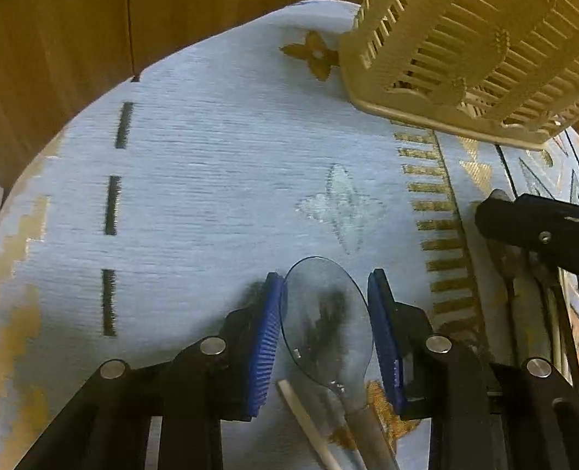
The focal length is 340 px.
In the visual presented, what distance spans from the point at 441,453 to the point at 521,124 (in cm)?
22.1

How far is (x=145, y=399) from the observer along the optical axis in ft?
0.24

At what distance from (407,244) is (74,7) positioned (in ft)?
1.28

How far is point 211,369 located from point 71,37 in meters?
0.40

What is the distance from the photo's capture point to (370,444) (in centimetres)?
12.5

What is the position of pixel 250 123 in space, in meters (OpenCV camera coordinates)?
(-0.020, -0.054, 0.160)

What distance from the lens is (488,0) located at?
0.10m

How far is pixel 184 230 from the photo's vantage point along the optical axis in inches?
5.40

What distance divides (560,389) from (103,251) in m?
0.16

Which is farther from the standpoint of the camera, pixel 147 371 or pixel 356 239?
pixel 356 239

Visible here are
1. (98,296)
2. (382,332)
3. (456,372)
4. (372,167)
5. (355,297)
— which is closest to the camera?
(456,372)

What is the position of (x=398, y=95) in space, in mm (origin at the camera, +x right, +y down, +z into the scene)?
(59, -77, 168)

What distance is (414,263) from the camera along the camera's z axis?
0.514 feet

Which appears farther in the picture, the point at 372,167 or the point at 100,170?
the point at 372,167

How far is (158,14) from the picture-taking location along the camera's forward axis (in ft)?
0.93

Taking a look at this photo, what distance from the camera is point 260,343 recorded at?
0.09 m

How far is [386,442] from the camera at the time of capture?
0.413 feet

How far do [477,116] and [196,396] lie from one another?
206mm

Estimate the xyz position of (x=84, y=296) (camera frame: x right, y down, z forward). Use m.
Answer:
(-0.084, 0.027, 0.118)

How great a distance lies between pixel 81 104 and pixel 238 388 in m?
0.47

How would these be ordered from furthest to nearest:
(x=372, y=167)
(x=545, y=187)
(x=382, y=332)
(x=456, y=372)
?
(x=545, y=187), (x=372, y=167), (x=382, y=332), (x=456, y=372)

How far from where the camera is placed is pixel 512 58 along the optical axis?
126 mm

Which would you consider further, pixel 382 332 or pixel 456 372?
pixel 382 332
